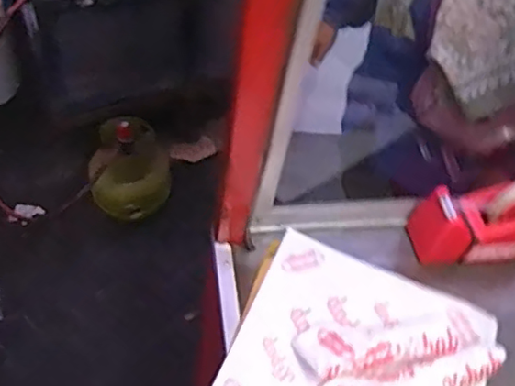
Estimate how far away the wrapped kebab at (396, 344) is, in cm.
61.0
